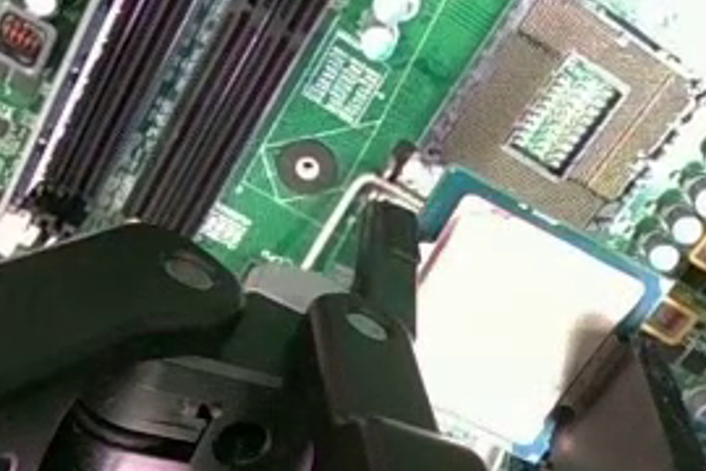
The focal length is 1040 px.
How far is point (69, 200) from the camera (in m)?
0.20
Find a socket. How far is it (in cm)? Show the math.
Pixel: (566, 90)
Endpoints: (483, 56), (640, 161)
Apparent size = √((640 - 483)² + (161 - 56)²) = 189 px
Physical size ≈ 3.8 cm
Depth = focal length × physical size / apparent size = 1040 × 3.8 / 189 = 20.9 cm
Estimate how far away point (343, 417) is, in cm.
9.7
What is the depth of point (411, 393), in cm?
10.6
